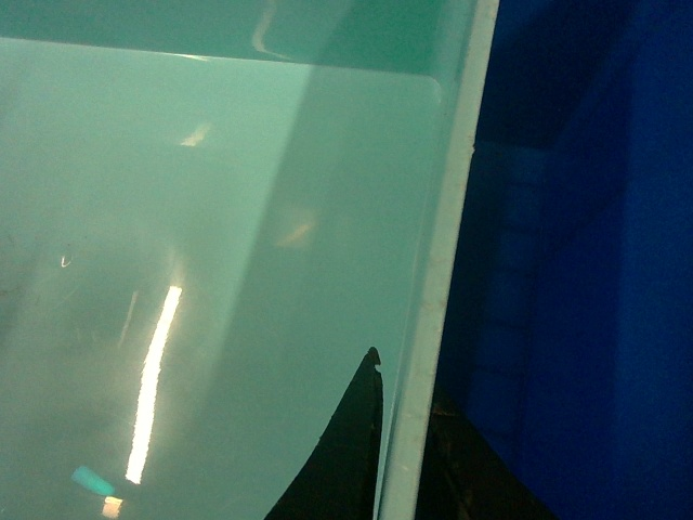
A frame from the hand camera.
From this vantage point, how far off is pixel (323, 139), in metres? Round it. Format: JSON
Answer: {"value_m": 0.18}
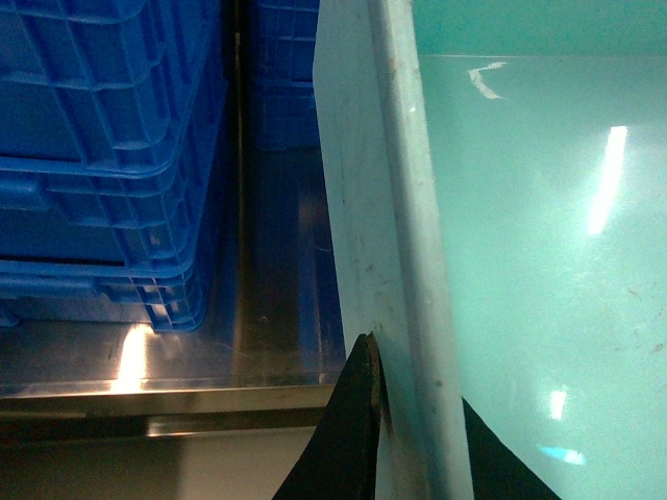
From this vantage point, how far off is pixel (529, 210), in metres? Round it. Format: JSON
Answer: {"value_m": 0.17}
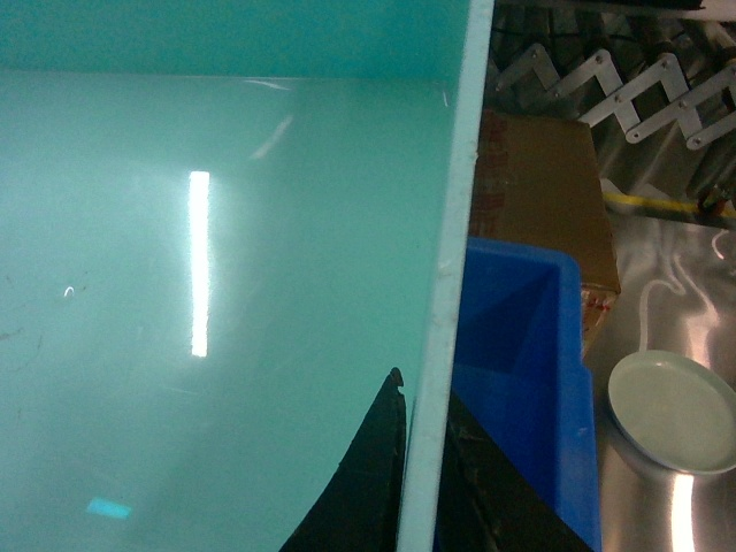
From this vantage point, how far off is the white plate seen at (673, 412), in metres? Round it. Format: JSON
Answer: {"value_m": 0.67}
